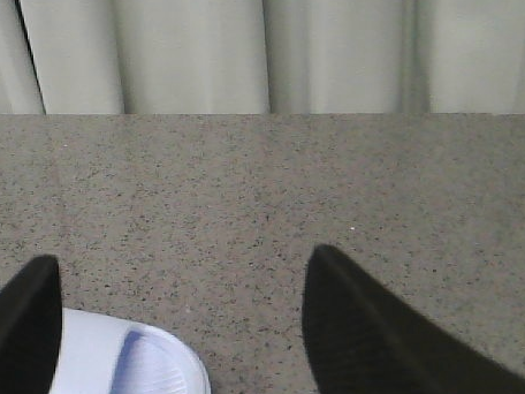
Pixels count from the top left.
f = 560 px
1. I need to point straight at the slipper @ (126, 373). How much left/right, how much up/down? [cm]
left 3.1cm, down 15.9cm
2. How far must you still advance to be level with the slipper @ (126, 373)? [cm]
around 14.7cm
